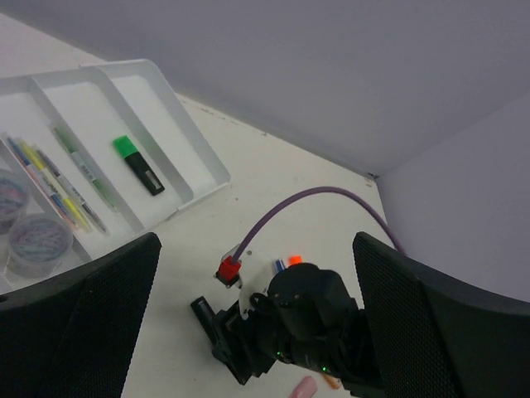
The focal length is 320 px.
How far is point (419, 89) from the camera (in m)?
0.748
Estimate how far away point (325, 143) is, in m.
0.897
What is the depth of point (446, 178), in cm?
90.3
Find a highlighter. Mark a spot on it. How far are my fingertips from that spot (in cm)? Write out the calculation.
Where the fingertips would meet: pixel (252, 255), depth ~ 14.8 cm
Highlighter: pixel (124, 145), depth ~ 50.1 cm
Forward = object depth - fingertip depth = 50.1 - 14.8 = 35.3 cm
Right of the fingertips ~ -21.9 cm
Down from the fingertips ~ -11.2 cm
Distance = sqrt(forward**2 + right**2 + down**2) = sqrt(35.3**2 + (-21.9)**2 + (-11.2)**2) = 43.0 cm
